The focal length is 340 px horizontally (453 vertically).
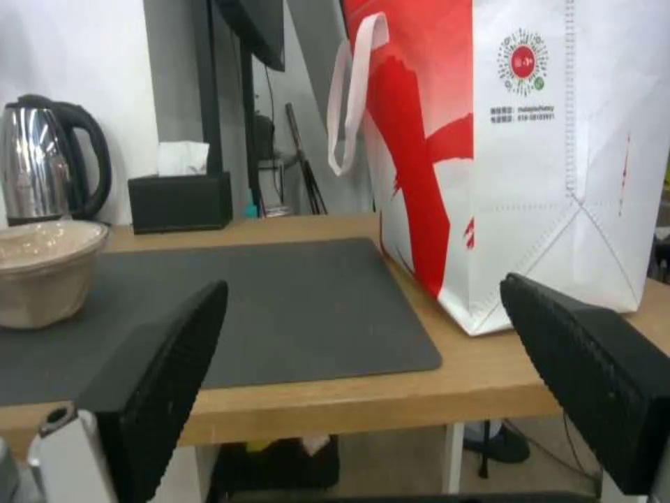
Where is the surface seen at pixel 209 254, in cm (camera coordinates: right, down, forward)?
(-21.0, 0.3, 56.3)

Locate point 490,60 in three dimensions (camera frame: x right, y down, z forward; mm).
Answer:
(122, -114, 271)

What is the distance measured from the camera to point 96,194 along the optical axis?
0.75 meters

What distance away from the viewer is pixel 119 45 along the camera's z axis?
747 mm

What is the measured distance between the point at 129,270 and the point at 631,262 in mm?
609

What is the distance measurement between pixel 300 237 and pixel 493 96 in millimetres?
435

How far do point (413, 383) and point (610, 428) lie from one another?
0.576 feet

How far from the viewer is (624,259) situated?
296mm

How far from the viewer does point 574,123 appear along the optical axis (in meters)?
0.27

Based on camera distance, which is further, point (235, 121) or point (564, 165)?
point (235, 121)

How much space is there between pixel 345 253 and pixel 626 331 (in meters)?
0.46

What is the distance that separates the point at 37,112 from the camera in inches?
26.13

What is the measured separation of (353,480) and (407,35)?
110.2 cm

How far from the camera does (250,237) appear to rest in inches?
25.76

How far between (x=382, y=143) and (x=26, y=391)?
0.34m

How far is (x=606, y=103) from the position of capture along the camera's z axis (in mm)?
270

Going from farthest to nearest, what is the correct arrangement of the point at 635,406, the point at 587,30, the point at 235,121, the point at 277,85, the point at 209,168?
the point at 277,85 → the point at 235,121 → the point at 209,168 → the point at 587,30 → the point at 635,406

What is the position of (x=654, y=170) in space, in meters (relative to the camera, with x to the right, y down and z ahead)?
(0.266, -0.051, 0.286)

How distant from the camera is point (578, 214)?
0.923ft

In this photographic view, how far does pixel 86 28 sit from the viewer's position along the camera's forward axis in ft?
2.42

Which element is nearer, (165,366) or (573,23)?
(165,366)

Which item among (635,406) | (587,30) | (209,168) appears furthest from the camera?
(209,168)

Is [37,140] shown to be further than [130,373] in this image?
Yes
